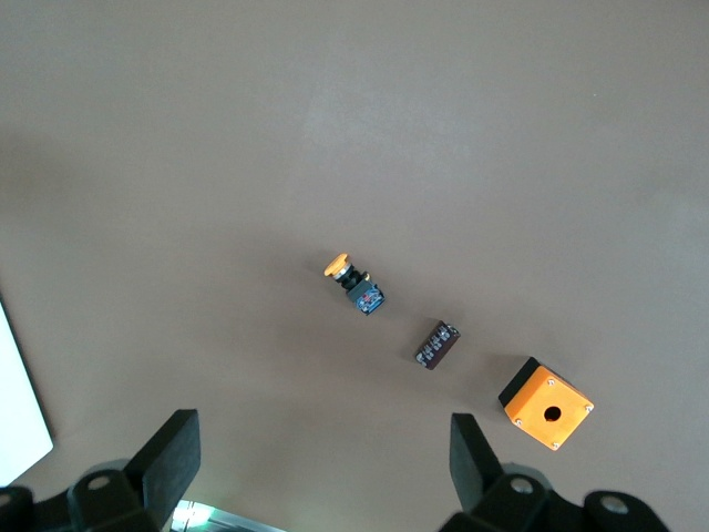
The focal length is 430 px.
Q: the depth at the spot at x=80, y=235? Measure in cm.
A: About 57.6 cm
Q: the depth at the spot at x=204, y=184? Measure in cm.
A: About 55.6 cm
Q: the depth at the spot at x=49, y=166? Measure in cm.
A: About 56.1 cm
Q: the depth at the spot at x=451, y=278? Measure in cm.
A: About 56.5 cm
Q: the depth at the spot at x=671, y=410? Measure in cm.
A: About 58.5 cm
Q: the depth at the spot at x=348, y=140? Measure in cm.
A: About 53.8 cm
